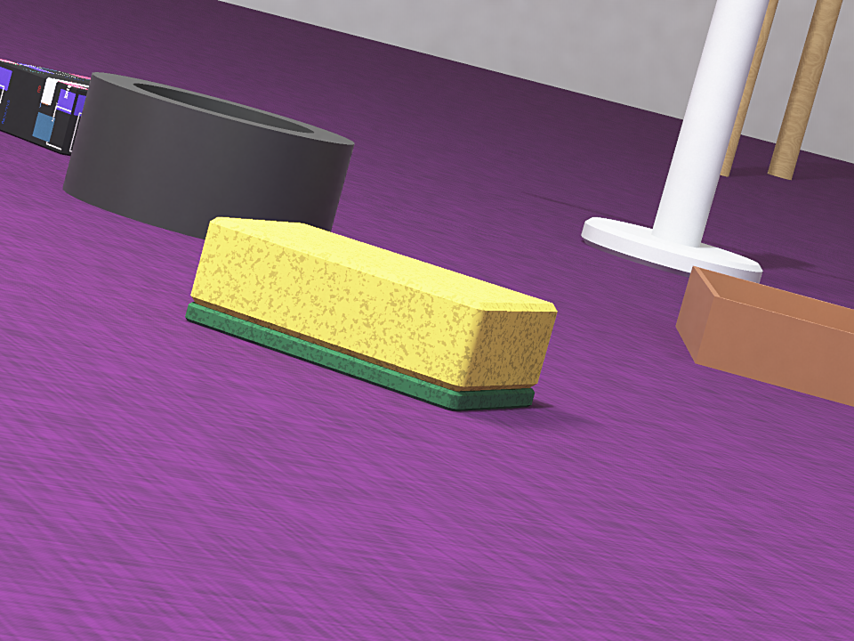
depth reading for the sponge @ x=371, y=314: 892 millimeters
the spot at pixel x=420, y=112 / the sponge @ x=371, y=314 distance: 1710 millimeters
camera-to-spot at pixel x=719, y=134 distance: 1635 millimeters
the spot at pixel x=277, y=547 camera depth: 623 millimeters
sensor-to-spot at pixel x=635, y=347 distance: 1192 millimeters
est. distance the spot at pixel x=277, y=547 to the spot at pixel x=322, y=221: 571 millimeters
